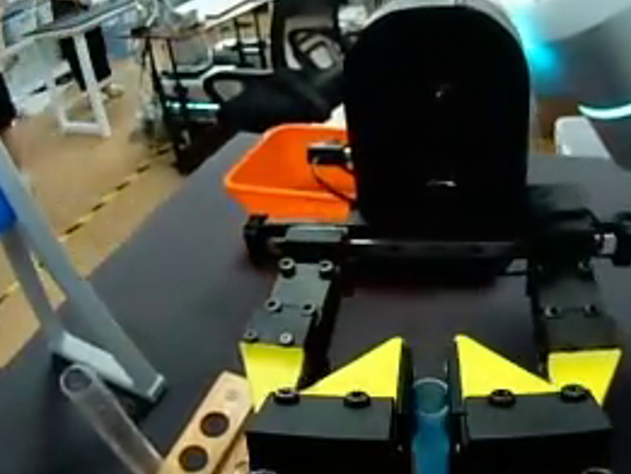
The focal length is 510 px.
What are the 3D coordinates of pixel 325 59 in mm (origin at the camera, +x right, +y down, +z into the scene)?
(24, -659, 1846)

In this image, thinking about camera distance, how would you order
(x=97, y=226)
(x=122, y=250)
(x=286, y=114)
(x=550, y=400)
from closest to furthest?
(x=550, y=400) → (x=122, y=250) → (x=286, y=114) → (x=97, y=226)

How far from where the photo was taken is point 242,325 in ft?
1.75

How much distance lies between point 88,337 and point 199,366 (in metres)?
0.16

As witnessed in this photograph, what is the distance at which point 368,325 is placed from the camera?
49.9cm

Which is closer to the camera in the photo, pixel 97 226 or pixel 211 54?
pixel 97 226

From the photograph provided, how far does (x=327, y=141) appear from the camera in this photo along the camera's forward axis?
65.7cm

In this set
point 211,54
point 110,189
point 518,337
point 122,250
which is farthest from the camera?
point 211,54

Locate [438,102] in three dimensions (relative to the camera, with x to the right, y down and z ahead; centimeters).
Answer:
(4.2, -4.6, 16.7)

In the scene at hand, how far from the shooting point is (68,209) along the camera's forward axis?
7.913 ft

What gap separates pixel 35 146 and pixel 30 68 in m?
1.36

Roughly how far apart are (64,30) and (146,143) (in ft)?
2.86

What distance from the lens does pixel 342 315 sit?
20.36 inches

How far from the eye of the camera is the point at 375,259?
185 millimetres

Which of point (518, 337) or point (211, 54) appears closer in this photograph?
point (518, 337)

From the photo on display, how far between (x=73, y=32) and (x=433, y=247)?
3116 millimetres

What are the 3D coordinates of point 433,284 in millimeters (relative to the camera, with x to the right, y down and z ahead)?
(121, 50, 524)

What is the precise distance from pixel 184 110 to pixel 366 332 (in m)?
2.04

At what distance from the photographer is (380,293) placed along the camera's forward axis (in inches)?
20.84

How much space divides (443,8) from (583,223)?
3.51 inches

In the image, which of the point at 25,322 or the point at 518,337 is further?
the point at 25,322

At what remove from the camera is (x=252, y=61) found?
2713 millimetres

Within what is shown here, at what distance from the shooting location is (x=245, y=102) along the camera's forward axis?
5.514 feet
